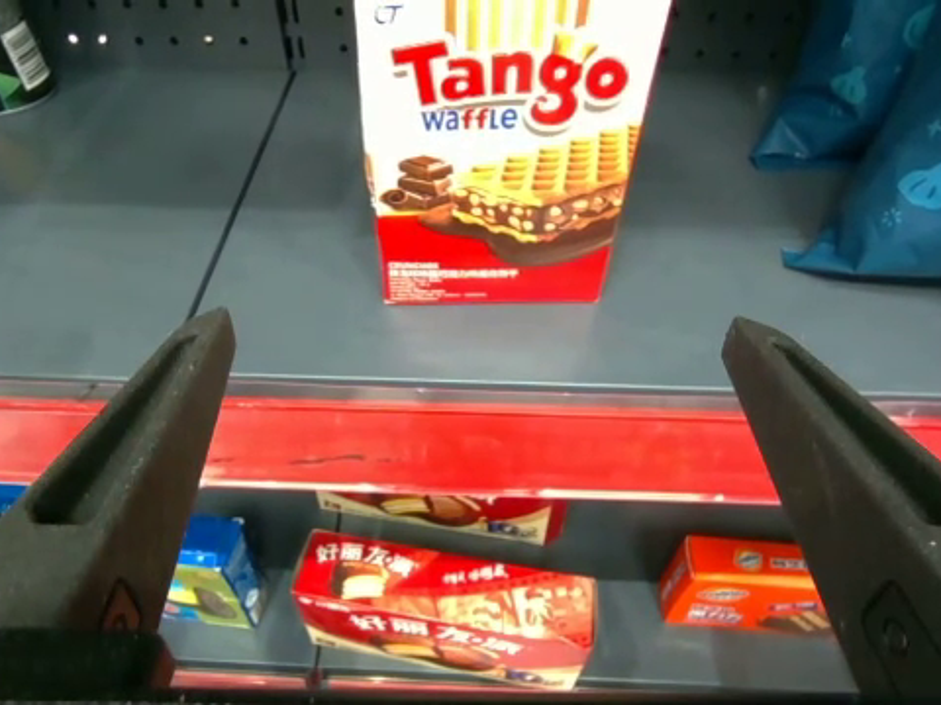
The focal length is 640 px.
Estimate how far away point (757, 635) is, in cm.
57.8
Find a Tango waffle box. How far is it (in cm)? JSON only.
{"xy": [506, 147], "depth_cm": 23.3}
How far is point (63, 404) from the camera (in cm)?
25.9
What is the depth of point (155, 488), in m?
0.087
